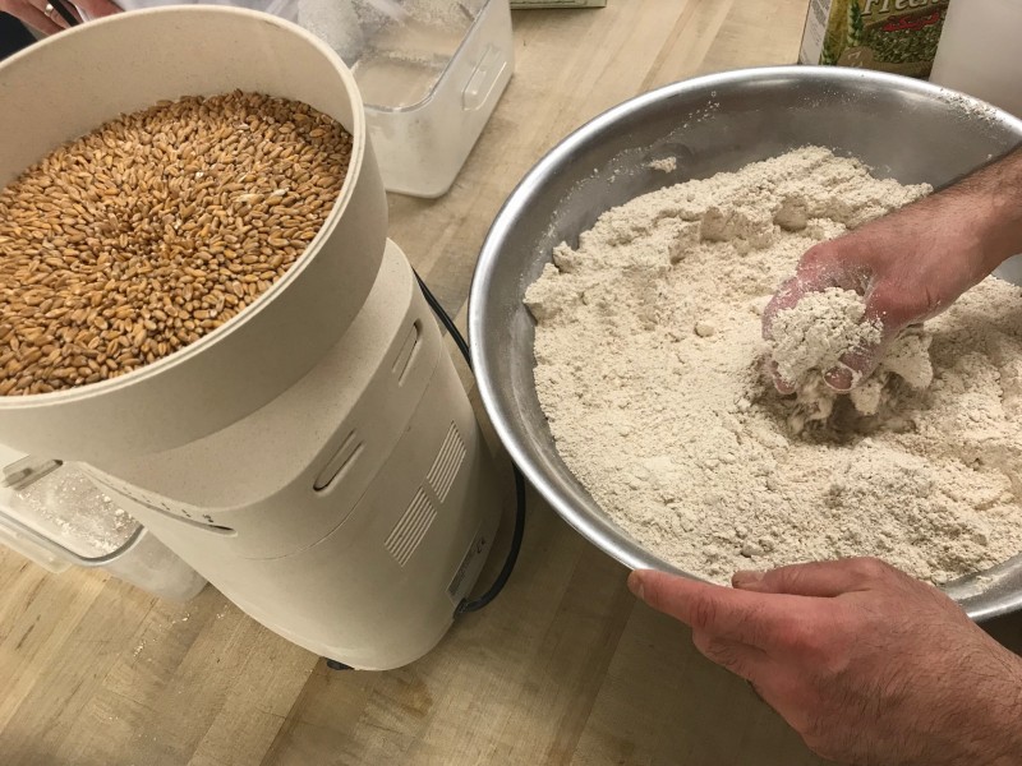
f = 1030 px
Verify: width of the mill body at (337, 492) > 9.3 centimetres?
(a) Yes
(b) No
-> a
